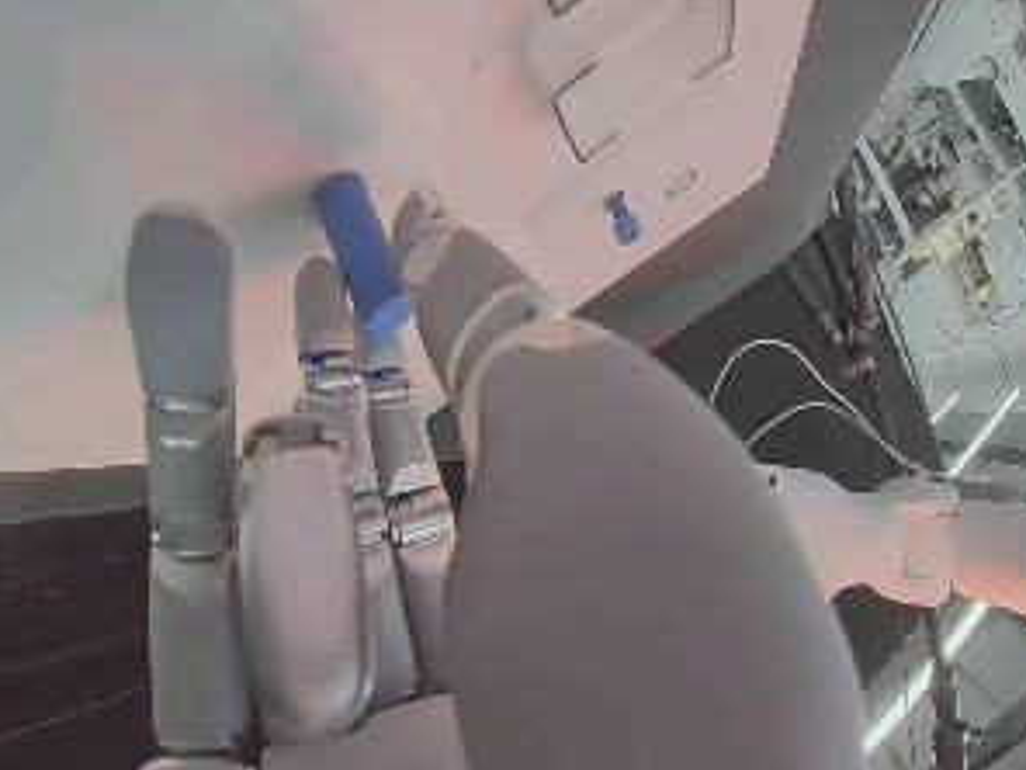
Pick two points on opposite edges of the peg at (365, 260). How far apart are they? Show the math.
Physical size ≈ 4.3 cm
Edge pixels: (333, 179), (393, 330)
Size in the image = √((393 - 333)² + (330 - 179)²) = 162 px
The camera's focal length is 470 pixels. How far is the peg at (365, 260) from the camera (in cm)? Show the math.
Distance = focal length × physical size / size in the image = 470 × 4.3 / 162 = 12.5 cm
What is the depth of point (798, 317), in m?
0.675
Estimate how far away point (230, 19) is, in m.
0.079
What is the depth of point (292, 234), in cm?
14.8
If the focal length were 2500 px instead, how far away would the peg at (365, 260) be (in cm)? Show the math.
Distance = focal length × physical size / size in the image = 2500 × 4.3 / 162 = 66.4 cm
